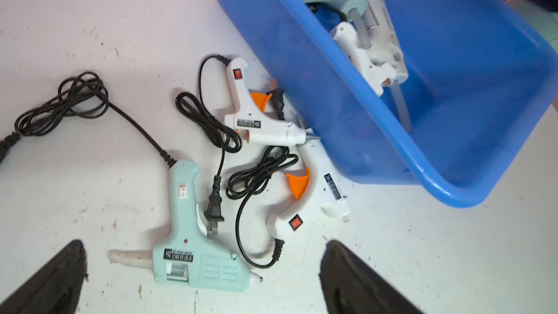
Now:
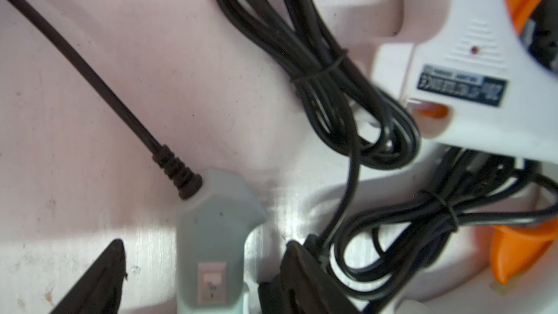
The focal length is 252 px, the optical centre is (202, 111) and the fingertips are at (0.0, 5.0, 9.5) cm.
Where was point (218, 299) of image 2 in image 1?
[185, 194]
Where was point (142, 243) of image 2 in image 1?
[154, 196]
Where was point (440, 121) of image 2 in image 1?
[247, 134]
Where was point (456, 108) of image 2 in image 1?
[249, 130]
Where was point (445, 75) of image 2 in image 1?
[243, 121]
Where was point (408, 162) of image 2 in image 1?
[240, 146]
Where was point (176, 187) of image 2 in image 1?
[167, 164]
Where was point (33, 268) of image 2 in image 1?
[109, 211]
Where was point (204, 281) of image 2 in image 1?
[179, 189]
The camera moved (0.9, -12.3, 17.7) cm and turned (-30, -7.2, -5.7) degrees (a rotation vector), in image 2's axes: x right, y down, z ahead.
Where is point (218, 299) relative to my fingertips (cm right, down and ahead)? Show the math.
Match in image 1: (185, 194)
Lens distortion: small
Without the rotation = (185, 194) rotated by (30, 7.2, 5.7) degrees = (216, 58)
Parallax in y = 58 - 299 = -241 px
Pixels from centre = 58 - 111 = -53 px
Depth = (focal length * move down - pixels from centre * move ahead) / parallax = (252 * (-12.3) - (-53) * 17.7) / (-241) = (-3099.6 - (-938.1)) / (-241) = -2161.5 / (-241) = 9.0 cm
Right of the camera ≈ 0.6 cm
Down from the camera ≈ 6.2 cm
Offset = (right, down, depth) - fingertips = (0.6, 6.2, 9.0) - (0.0, 5.0, 9.5) = (0.6, 1.2, -0.5) cm
Would the fingertips close on that exact spot? yes
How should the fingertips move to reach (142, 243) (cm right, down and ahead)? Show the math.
Match in image 1: (154, 196)
Lens distortion: small
Without the rotation = (154, 196) rotated by (30, 7.2, 5.7) degrees = (187, 57)
Parallax in y = 57 - 243 = -186 px
Pixels from centre = 57 - 111 = -54 px
Depth = (focal length * move down - pixels from centre * move ahead) / parallax = (252 * (-12.3) - (-54) * 17.7) / (-186) = (-3099.6 - (-955.8)) / (-186) = -2143.8 / (-186) = 11.5 cm
Right of the camera ≈ -2.8 cm
Down from the camera ≈ 5.6 cm
Offset = (right, down, depth) - fingertips = (-2.8, 5.6, 11.5) - (0.0, 5.0, 9.5) = (-2.8, 0.6, 2.0) cm
Would the fingertips close on that exact spot? no
